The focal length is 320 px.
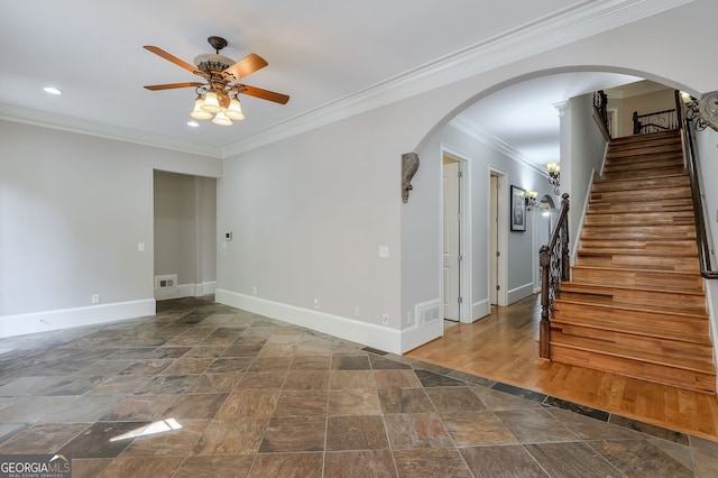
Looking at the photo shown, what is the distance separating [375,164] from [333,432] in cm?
265

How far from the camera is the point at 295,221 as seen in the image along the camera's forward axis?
460 centimetres

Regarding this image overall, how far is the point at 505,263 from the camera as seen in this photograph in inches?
229

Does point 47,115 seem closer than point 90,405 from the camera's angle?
No

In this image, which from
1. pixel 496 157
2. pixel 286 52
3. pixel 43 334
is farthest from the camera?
pixel 496 157

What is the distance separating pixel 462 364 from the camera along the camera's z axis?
3240 millimetres

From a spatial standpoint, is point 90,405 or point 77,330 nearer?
point 90,405

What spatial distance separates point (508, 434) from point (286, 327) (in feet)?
10.2

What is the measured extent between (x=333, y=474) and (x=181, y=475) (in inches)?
32.1

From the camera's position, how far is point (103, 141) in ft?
15.8

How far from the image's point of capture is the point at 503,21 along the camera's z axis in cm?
243

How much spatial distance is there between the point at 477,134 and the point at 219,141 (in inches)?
168

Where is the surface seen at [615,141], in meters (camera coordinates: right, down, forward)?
(5.02, -1.90, 6.33)

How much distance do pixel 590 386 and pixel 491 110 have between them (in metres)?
3.28

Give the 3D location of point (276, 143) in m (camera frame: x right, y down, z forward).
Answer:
(-1.25, -1.46, 4.91)

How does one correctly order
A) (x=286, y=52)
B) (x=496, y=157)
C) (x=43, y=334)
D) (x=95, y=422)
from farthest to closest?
(x=496, y=157), (x=43, y=334), (x=286, y=52), (x=95, y=422)

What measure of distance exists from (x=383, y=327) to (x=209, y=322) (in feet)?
8.89

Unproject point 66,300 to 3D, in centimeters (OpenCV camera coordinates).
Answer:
(-406, 85, 450)

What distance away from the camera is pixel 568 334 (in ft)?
11.1

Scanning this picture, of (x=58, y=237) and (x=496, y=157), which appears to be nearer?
(x=58, y=237)

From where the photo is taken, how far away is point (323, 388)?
2691mm

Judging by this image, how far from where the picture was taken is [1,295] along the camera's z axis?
13.4 feet

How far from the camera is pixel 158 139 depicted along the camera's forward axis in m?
5.25
